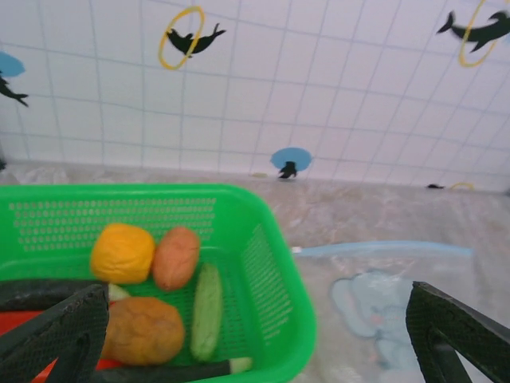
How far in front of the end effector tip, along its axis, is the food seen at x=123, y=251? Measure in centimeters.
around 21.6 centimeters
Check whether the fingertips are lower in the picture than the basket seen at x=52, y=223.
yes
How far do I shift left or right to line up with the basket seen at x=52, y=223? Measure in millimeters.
left 256 millimeters
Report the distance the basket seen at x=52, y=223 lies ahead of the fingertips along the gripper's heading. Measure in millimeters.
around 257 millimeters
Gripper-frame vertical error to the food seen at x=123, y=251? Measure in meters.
down 0.151 meters
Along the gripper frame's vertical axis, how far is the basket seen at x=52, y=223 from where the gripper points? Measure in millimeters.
down 140 millimeters
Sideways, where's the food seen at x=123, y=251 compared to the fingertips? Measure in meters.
left 0.153 meters
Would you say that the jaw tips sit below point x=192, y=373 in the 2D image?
no
